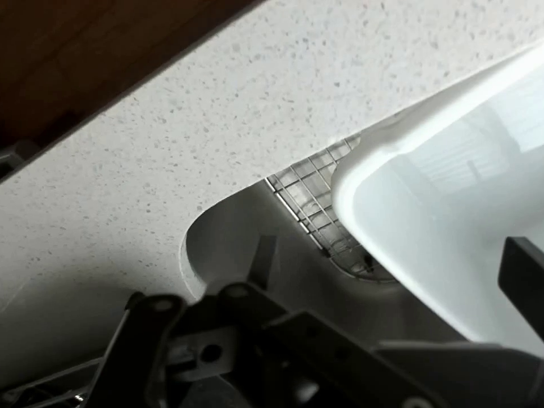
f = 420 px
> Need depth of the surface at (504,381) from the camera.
I'd estimate 8.1 cm.
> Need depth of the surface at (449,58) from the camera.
I'd estimate 23.1 cm.
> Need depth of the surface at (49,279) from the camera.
I'd estimate 42.1 cm.
